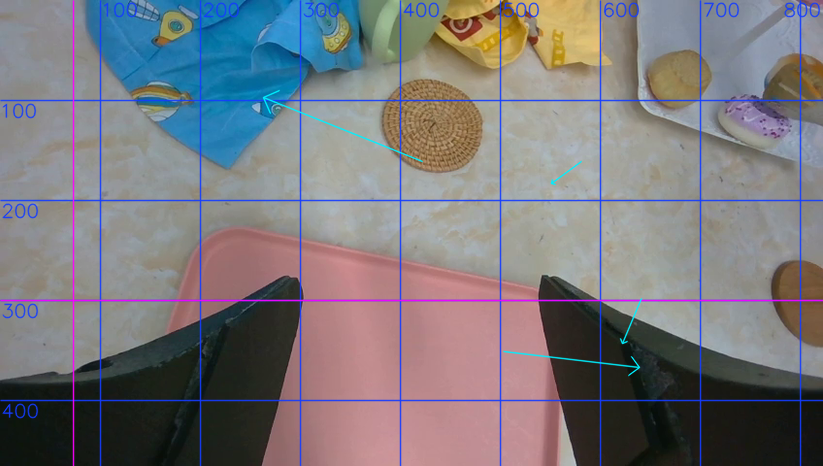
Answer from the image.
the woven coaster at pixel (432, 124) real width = 9.7 centimetres
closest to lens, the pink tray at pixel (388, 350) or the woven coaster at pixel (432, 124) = The pink tray
